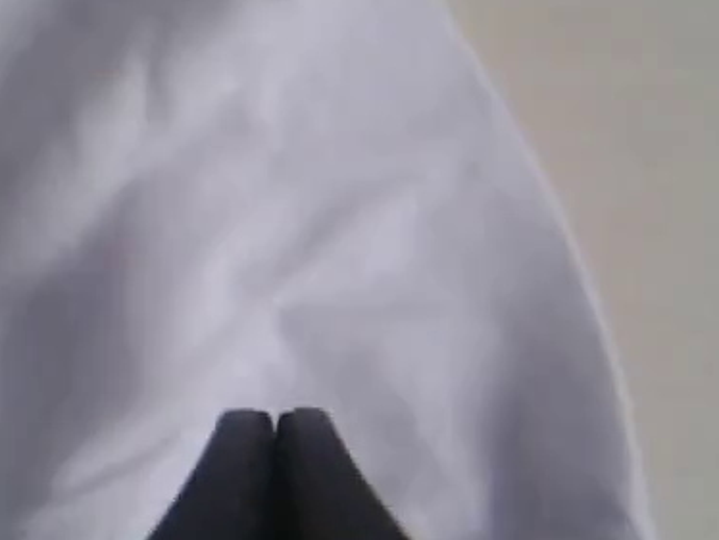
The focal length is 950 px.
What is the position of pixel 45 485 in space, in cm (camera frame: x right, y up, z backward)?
(-5.3, -3.6, -15.8)

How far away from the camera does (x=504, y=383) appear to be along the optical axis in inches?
6.41

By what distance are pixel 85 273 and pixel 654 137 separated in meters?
0.09

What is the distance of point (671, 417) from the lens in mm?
163

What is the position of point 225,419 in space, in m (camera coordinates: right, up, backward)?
(-0.016, -0.018, -0.112)

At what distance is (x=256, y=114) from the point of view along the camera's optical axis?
14.9cm

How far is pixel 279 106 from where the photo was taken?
5.86 inches

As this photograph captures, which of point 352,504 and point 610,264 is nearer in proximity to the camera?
point 352,504

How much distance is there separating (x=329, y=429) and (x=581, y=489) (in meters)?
0.07

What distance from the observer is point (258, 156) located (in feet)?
0.49

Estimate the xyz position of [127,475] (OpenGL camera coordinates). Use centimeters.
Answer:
(-3.9, -3.4, -15.8)

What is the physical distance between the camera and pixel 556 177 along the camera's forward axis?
153 mm

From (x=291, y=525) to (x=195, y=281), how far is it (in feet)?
0.23

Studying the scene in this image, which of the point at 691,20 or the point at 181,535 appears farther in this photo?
the point at 691,20

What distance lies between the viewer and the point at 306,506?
0.09m

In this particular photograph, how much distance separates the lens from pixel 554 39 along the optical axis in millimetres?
149

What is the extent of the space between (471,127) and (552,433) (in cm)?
5.4

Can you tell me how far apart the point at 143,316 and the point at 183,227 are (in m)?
0.02

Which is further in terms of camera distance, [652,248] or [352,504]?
[652,248]

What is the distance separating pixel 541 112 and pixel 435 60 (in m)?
0.02

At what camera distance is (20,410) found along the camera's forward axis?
0.16 meters
